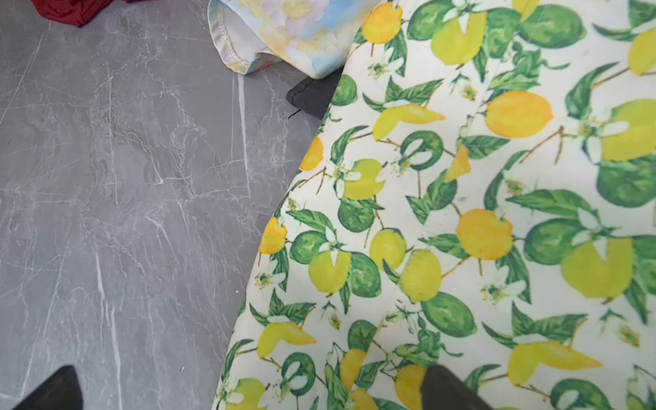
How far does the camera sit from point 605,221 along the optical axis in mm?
173

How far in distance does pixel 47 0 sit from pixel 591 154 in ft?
1.554

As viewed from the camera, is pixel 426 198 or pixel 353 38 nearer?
pixel 426 198

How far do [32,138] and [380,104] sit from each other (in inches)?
11.33

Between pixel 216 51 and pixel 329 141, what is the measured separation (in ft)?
0.620

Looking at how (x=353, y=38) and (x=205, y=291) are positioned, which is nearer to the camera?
(x=205, y=291)

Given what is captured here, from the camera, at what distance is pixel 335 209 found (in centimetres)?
20.9

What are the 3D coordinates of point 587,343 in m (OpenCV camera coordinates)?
(0.104, 0.053, 0.179)

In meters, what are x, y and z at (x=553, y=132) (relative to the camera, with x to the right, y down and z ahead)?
(0.093, -0.030, 0.175)

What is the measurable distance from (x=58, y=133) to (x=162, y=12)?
0.167 metres

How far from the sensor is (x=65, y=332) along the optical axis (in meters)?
0.201

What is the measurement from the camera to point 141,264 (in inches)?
8.90

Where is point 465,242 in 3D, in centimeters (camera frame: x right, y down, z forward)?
(6.3, 1.6, 19.2)

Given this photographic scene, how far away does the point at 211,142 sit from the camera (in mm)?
276

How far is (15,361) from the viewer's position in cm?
19.0

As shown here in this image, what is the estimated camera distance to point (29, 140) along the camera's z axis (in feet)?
0.845

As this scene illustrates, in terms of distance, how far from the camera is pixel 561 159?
0.173 m

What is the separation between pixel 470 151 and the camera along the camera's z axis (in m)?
0.185

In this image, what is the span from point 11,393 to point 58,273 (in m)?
0.070

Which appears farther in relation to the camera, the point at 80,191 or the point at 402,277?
the point at 80,191

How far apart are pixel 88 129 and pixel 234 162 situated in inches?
5.33

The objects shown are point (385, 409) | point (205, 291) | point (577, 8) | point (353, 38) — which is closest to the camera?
point (577, 8)

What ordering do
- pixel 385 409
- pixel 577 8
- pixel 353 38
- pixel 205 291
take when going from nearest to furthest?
pixel 577 8 < pixel 385 409 < pixel 205 291 < pixel 353 38
